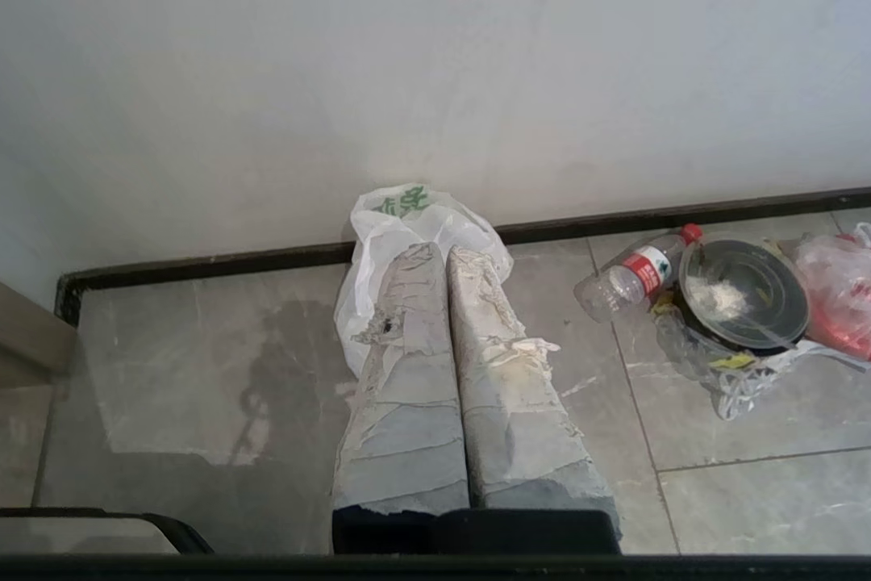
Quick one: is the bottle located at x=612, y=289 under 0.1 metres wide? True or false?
true
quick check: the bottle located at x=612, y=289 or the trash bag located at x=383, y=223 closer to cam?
trash bag
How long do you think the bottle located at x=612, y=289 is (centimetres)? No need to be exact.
17
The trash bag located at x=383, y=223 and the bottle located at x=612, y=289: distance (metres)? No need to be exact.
0.41
